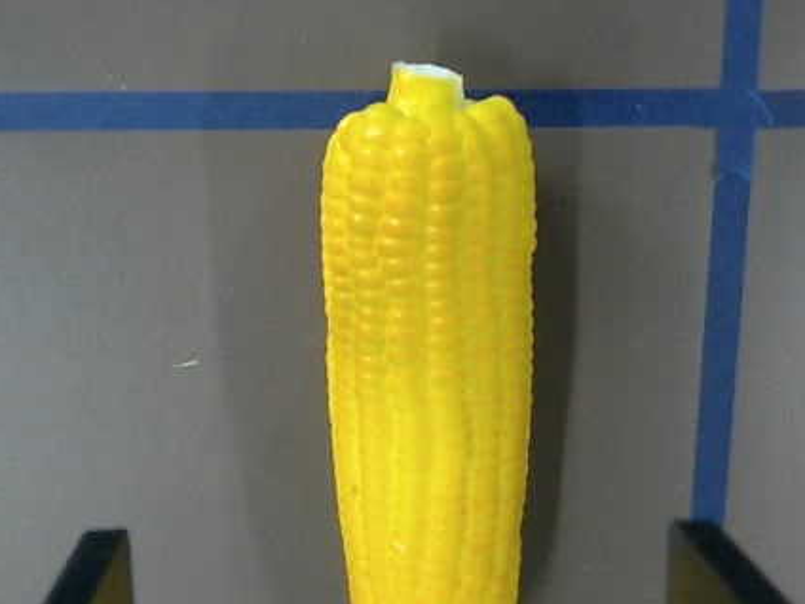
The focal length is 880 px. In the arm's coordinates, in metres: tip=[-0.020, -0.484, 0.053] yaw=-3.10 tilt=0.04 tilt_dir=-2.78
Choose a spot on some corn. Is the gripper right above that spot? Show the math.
Corn: pixel (428, 196)
Where the gripper would land: (375, 464)
Error right in the picture ≈ 0.012 m
Error up in the picture ≈ 0.062 m
Picture right, in the arm's axes = (cos(yaw), sin(yaw)) = (cos(-3.10), sin(-3.10)) = (-0.999, -0.042)
Picture up, in the arm's axes = (-sin(yaw), cos(yaw)) = (0.042, -0.999)
Move = error right × picture right + error up × picture up = 0.012 × (-0.999, -0.042) + 0.062 × (0.042, -0.999) = (-0.009, -0.062) m
New position = tip + move = (-0.020, -0.484) + (-0.009, -0.062) = (-0.029, -0.546) m
Distance to move = √((-0.009)² + (-0.062)²) = 0.063 m
Lined up (within 0.02 m)? 0.063 ≥ 0.02, so no
